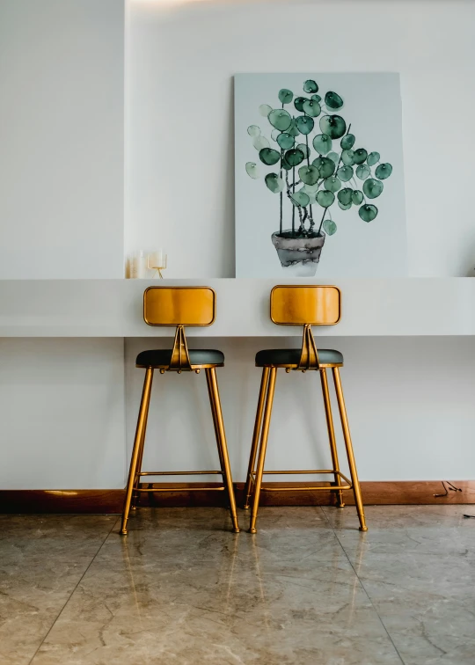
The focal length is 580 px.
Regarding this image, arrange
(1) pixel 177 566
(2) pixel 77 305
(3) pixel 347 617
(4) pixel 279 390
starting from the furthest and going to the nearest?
(4) pixel 279 390 > (2) pixel 77 305 > (1) pixel 177 566 > (3) pixel 347 617

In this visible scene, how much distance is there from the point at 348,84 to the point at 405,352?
1.42 metres

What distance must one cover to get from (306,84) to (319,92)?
79 mm

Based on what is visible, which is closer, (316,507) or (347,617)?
(347,617)

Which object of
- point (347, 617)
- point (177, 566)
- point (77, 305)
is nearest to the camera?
point (347, 617)

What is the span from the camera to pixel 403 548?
222 cm

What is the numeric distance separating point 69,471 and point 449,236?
2268 millimetres

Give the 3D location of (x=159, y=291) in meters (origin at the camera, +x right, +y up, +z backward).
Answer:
(-0.32, 0.17, -2.41)

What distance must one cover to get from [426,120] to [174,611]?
2631 mm

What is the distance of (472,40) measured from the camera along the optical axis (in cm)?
307

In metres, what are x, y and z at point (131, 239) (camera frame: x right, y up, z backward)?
(-0.54, 0.48, -2.99)

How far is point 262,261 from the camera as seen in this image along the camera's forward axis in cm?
294

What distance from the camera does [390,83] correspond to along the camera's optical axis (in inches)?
119

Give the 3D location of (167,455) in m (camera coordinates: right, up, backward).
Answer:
(-0.35, -0.61, -2.92)

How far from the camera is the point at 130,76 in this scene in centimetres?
303

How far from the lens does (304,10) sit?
304 centimetres

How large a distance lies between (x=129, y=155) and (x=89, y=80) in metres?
0.39

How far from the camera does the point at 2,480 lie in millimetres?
2824

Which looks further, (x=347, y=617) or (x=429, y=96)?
(x=429, y=96)

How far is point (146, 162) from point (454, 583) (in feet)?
7.70

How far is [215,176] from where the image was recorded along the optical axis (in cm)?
301

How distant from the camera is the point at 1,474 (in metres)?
2.82
